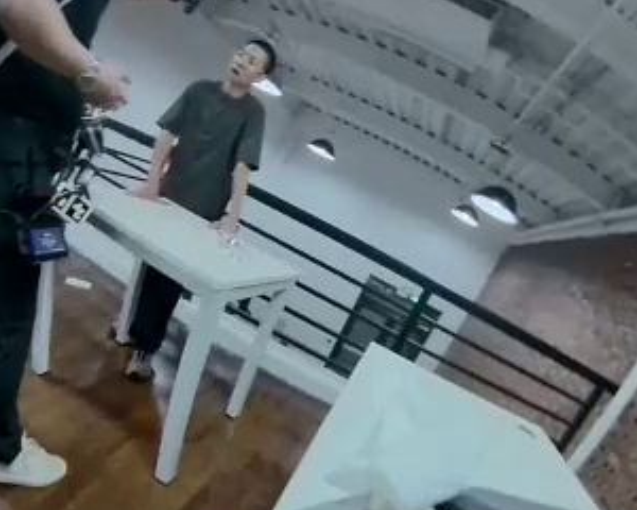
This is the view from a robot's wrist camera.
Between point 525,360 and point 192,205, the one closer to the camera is point 192,205.
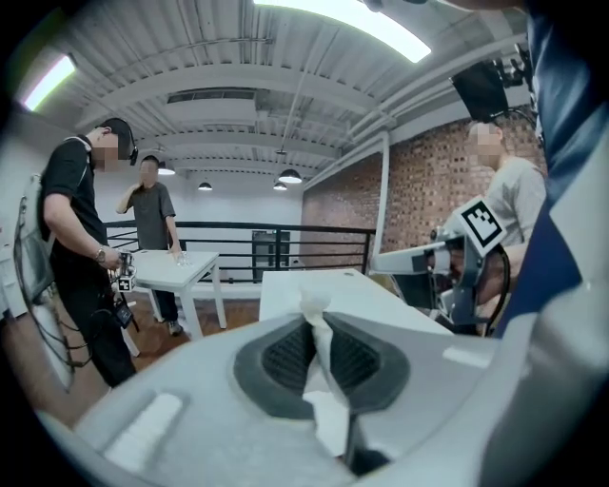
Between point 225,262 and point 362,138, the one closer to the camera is point 362,138.
